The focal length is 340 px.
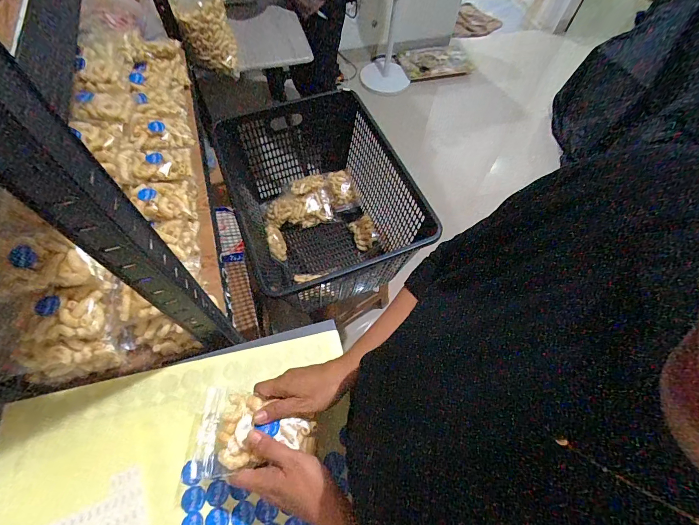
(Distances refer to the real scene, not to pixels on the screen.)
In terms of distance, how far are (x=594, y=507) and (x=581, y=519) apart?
17mm

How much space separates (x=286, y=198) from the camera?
3.363 feet

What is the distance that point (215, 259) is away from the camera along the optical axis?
0.625 meters

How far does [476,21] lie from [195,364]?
2.754m

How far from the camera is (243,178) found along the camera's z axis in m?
1.046

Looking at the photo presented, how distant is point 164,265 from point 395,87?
213.7cm

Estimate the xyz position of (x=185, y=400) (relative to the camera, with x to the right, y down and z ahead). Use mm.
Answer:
(-231, 195, 481)

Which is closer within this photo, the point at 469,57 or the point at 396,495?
the point at 396,495

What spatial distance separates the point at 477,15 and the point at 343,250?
7.421ft

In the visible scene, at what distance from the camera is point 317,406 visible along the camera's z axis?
403 mm

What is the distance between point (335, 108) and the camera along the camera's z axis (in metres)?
0.958

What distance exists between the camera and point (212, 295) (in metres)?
0.578

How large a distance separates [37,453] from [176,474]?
0.607 feet

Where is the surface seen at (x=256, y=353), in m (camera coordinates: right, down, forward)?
(-0.143, 0.140, 0.520)

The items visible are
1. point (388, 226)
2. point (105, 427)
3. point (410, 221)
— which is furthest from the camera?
point (388, 226)

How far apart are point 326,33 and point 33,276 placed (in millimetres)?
1486

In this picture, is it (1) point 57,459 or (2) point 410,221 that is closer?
(1) point 57,459

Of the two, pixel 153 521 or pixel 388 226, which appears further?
pixel 388 226

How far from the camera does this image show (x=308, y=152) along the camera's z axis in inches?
41.38

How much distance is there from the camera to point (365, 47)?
2192 millimetres

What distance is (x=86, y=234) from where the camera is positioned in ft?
0.857

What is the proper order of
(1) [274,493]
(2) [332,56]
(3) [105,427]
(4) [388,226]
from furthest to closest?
(2) [332,56]
(4) [388,226]
(3) [105,427]
(1) [274,493]

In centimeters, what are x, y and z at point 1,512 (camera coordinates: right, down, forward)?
(-42.3, 30.4, 41.4)
